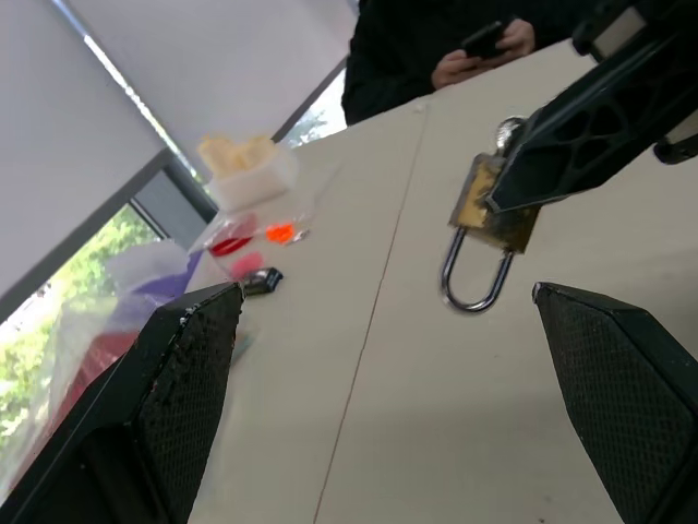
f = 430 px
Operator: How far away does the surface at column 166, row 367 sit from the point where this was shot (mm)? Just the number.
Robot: 64
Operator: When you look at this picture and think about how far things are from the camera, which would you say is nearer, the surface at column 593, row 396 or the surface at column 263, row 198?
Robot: surface at column 593, row 396
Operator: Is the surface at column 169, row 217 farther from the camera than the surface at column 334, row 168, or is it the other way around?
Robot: surface at column 169, row 217
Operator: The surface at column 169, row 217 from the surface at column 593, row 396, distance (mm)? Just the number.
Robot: 1047
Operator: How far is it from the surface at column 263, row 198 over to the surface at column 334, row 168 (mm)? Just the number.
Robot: 122
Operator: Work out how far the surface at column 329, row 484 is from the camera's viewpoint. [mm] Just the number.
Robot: 253
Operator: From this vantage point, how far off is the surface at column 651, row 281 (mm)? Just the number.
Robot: 249
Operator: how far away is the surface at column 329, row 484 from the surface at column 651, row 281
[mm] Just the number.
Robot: 222
